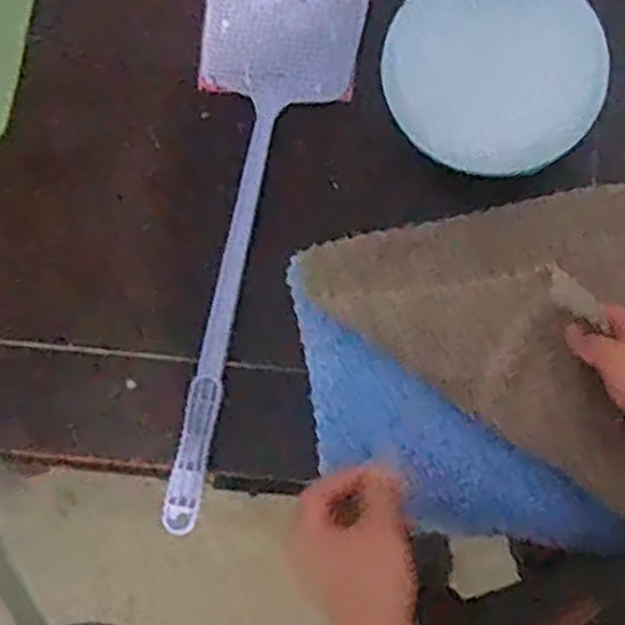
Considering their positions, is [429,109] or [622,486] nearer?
[622,486]

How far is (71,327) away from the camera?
78.8cm

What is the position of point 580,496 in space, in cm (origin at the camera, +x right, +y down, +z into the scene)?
(20.2, 13.9, 58.3)

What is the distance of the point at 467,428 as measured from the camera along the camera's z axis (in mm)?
617

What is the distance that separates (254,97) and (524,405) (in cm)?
35.9

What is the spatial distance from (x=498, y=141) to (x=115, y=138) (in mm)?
377

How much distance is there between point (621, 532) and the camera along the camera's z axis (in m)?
0.57

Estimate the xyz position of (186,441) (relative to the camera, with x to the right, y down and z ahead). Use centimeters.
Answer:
(-9.9, 10.4, 66.7)

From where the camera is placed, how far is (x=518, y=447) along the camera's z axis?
0.60 m

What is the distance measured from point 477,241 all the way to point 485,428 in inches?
6.00

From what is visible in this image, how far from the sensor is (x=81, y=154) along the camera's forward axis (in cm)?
80.2

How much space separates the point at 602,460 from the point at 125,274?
474mm

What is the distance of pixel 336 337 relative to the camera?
2.108ft

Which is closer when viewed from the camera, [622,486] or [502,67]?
[622,486]

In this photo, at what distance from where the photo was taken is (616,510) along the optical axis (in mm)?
570

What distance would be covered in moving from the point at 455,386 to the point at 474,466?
0.212 ft

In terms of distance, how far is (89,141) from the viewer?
0.80 meters

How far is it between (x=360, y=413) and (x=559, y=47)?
0.34 meters

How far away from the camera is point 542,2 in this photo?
0.63 m

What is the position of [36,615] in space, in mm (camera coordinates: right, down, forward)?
(-503, 563, 1576)
